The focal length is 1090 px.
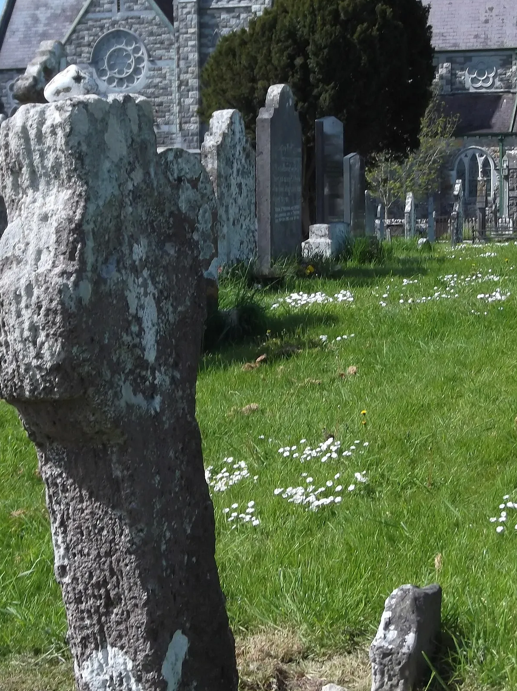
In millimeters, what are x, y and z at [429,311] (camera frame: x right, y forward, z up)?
(1353, 8575, 273)

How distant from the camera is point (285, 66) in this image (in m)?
30.0

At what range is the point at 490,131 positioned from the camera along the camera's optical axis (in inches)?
1618

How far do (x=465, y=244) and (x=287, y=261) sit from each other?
7289mm

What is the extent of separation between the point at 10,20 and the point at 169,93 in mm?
10434

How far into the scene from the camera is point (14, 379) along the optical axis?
233 cm

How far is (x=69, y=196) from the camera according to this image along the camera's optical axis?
2319 millimetres

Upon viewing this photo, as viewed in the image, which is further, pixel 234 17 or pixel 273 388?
pixel 234 17

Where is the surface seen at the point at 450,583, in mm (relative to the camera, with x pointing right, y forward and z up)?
(714, 4048, -884)

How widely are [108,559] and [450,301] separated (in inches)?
269

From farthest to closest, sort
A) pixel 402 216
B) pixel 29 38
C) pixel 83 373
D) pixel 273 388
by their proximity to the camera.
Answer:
pixel 29 38 > pixel 402 216 > pixel 273 388 > pixel 83 373

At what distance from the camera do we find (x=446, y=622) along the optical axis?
12.3 feet

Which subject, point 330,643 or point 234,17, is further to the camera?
point 234,17

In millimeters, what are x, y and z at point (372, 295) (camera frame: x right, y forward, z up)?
(1043, 9952, 455)

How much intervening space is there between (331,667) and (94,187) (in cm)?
214

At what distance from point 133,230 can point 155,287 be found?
143 millimetres

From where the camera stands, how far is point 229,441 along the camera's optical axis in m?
6.33

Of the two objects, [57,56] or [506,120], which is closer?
[57,56]

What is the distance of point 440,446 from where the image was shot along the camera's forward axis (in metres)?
5.61

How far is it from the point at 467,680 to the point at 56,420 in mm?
1814

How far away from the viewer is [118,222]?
93.8 inches

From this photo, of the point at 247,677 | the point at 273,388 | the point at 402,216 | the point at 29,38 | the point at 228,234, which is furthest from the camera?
the point at 29,38

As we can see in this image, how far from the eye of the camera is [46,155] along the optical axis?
2.35 m
